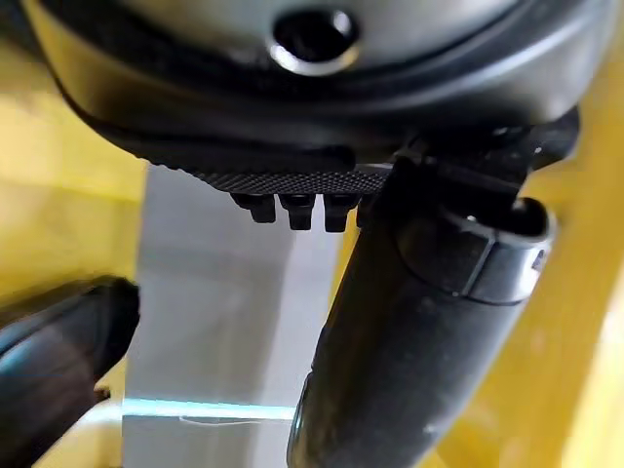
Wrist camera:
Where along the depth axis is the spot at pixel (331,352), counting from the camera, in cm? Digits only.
7.4
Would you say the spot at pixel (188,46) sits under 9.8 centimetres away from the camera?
yep
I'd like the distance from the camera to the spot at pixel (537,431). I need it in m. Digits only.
0.125
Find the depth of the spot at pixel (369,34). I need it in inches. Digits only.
1.6
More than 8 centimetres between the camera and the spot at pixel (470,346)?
nope
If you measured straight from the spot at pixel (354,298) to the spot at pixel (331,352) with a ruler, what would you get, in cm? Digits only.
1.6
